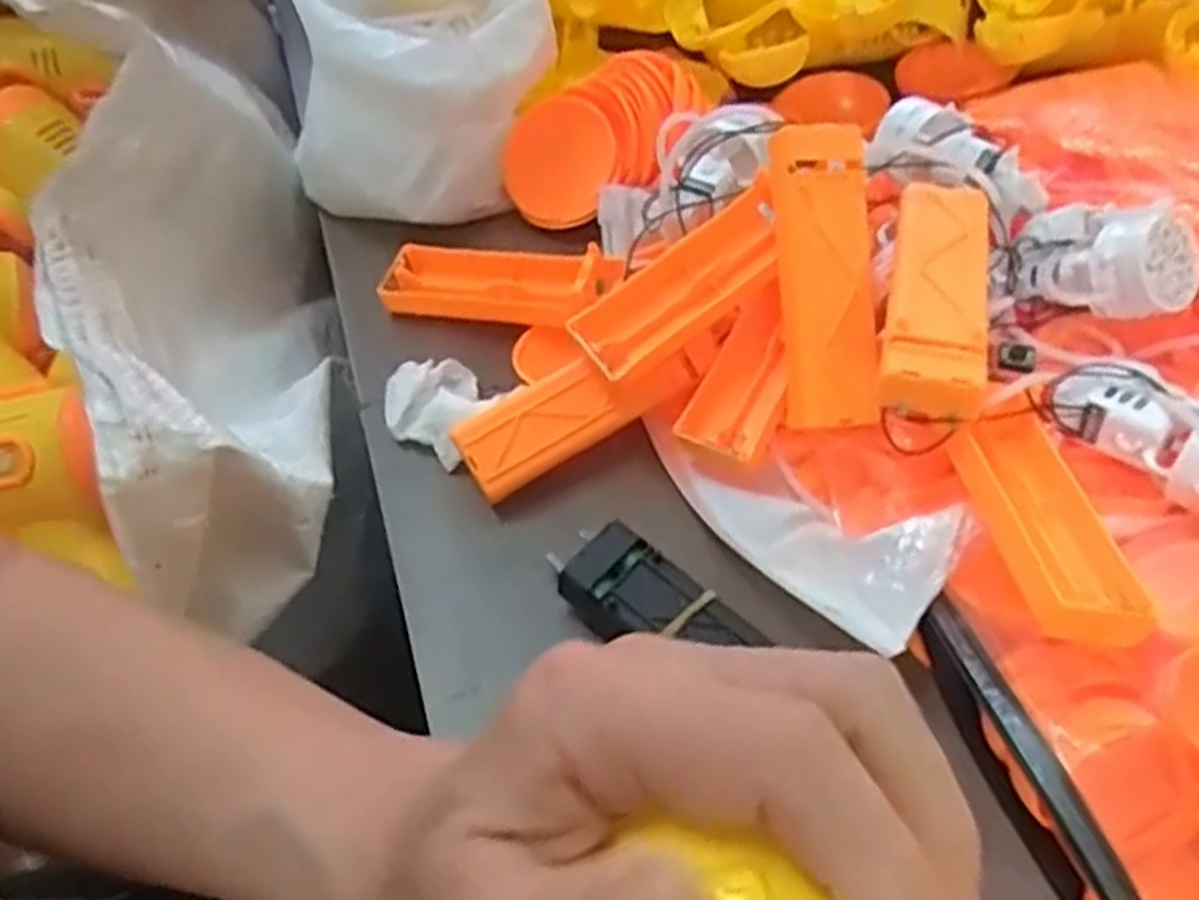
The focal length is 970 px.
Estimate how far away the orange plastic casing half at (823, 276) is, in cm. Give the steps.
Edges: (814, 124), (833, 427)
Actual size: about 11.2 cm
Apparent size = sqrt((833 - 814)^2 + (427 - 124)^2) = 304 px
Depth = focal length * actual size / apparent size = 970 * 11.2 / 304 = 35.7 cm
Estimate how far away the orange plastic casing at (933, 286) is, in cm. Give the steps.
Edges: (945, 186), (930, 418)
Actual size: about 8.3 cm
Apparent size = sqrt((945 - 930)^2 + (418 - 186)^2) = 232 px
Depth = focal length * actual size / apparent size = 970 * 8.3 / 232 = 34.7 cm
